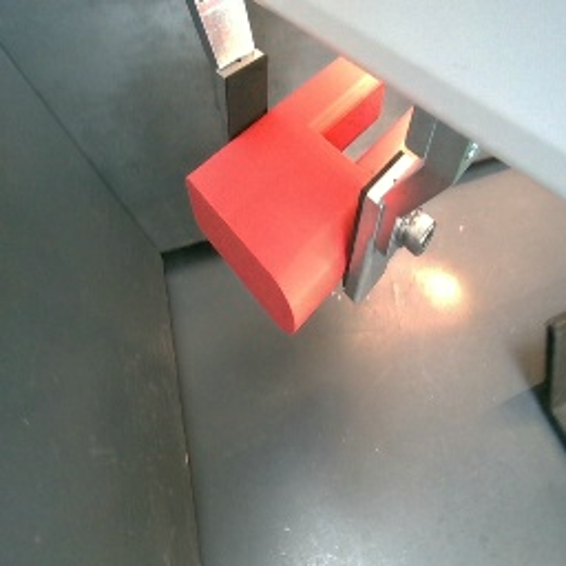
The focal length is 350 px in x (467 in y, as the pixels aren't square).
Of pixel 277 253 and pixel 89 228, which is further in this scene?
pixel 89 228

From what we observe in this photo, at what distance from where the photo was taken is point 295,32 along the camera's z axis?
23.7cm

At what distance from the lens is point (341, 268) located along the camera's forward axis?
0.454 ft

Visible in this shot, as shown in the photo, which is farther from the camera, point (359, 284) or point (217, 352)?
point (217, 352)

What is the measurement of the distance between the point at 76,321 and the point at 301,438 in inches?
4.86

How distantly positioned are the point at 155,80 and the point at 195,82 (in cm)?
2.5

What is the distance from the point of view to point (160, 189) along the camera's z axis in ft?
0.746

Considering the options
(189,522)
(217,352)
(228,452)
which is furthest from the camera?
(217,352)

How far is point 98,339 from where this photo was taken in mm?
166

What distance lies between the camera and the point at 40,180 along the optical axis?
17.8cm

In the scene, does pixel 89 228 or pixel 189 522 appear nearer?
pixel 189 522

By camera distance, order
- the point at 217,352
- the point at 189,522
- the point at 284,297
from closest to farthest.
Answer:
the point at 284,297
the point at 189,522
the point at 217,352

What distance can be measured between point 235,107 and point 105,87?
0.111 metres

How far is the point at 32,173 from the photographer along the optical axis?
175 mm

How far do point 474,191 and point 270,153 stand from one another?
215mm

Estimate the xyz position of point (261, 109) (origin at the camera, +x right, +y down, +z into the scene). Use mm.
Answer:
(-7, -62, 162)

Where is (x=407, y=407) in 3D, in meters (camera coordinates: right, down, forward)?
(0.077, 0.054, 0.203)

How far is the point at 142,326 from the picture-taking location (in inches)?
7.57

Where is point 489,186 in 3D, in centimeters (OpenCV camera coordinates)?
(17.9, -6.2, 28.8)

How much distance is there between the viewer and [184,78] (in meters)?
0.223

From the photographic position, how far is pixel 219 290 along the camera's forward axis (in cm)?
23.3

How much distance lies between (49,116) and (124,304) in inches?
3.87

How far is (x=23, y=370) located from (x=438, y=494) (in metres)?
0.200
